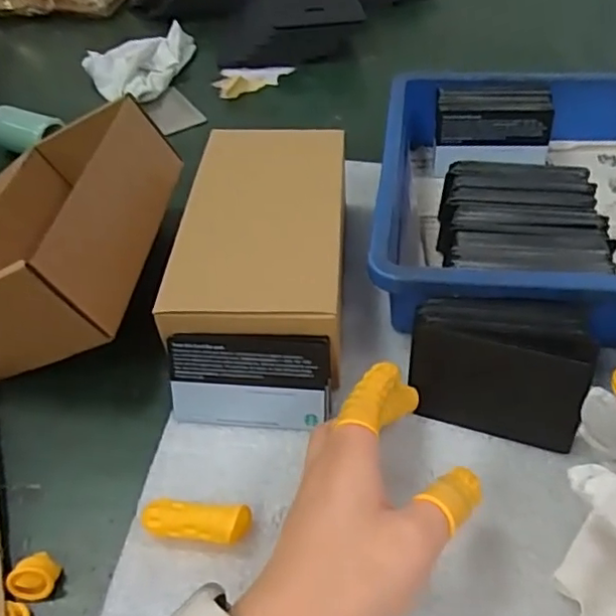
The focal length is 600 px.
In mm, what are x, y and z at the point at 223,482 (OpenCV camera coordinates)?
(-44, 92, 316)

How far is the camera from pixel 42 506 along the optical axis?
1.029ft

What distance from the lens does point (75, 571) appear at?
0.29 m

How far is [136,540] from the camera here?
11.63 inches

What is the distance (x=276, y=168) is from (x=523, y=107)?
0.20 metres

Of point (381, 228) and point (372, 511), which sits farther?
point (381, 228)

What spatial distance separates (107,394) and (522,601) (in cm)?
25.0

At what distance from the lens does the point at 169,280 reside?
329mm

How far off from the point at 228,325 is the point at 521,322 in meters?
0.15

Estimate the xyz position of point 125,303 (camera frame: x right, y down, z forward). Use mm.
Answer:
(-107, -3, 353)

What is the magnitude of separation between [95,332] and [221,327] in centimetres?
7.3

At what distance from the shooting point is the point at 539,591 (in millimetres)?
272

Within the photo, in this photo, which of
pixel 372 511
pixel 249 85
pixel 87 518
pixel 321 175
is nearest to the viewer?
pixel 372 511

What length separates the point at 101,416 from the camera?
35.4cm

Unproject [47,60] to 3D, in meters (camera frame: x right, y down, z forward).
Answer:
(-0.323, -0.307, 0.748)

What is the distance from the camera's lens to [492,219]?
363 mm

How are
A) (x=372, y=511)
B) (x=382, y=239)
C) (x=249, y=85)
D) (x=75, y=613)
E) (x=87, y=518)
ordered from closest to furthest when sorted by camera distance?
(x=372, y=511) < (x=75, y=613) < (x=87, y=518) < (x=382, y=239) < (x=249, y=85)

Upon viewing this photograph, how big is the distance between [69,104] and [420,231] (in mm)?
559

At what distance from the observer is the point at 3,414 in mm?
351

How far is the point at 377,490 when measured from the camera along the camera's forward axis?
0.801ft

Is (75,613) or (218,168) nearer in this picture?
(75,613)

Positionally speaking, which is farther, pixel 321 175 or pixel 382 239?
pixel 321 175
